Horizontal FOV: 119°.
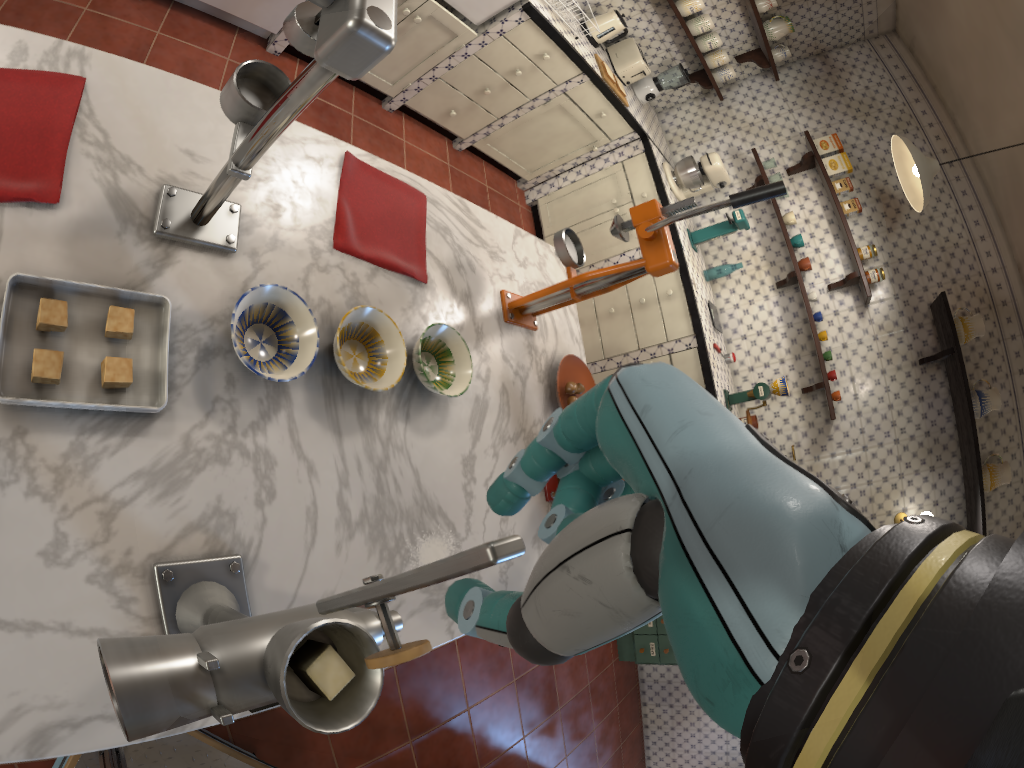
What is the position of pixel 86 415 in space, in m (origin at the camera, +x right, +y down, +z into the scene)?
(-0.438, 0.032, 0.372)

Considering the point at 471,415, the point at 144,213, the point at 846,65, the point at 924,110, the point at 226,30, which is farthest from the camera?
the point at 846,65

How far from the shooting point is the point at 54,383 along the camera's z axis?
340 mm

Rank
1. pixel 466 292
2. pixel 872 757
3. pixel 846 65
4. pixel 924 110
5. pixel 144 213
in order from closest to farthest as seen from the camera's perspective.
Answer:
1. pixel 872 757
2. pixel 144 213
3. pixel 466 292
4. pixel 924 110
5. pixel 846 65

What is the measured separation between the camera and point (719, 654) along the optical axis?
64 mm

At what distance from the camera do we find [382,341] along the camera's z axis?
0.712m

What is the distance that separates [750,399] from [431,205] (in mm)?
2103

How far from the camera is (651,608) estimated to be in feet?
0.301

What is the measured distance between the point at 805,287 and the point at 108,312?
309.4cm

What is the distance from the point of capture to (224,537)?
474 mm

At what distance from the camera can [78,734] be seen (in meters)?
0.260

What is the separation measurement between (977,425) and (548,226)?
2.867 metres

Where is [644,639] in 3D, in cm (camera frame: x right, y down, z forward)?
(80.8, 155.8, 264.8)

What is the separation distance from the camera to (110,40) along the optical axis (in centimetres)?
98.9

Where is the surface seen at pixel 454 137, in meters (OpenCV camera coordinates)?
(-0.322, -1.380, 2.505)

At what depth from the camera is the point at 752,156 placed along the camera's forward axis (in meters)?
2.736

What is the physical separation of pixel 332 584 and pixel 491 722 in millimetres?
1728

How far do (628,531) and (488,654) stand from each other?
6.999ft

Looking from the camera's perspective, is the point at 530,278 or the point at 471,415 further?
the point at 530,278

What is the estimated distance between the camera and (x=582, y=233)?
2.811 m

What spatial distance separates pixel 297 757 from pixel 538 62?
9.484 ft

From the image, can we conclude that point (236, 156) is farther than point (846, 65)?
No

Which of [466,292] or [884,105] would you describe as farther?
[884,105]
